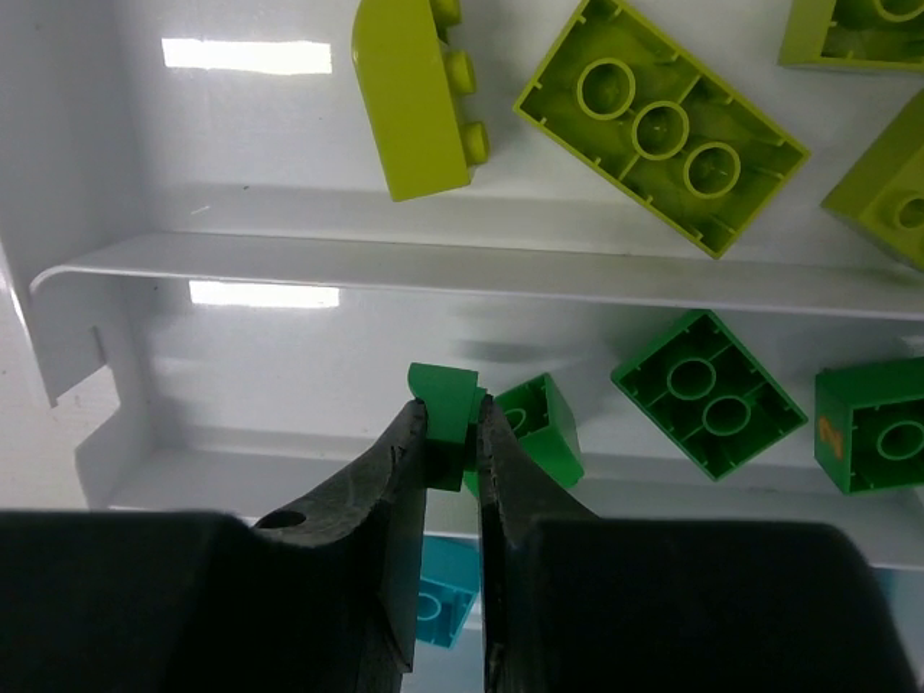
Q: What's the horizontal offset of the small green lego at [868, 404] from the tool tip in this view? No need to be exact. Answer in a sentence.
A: Compared with the fingertips, the small green lego at [868, 404] sits off to the side by 11cm right.
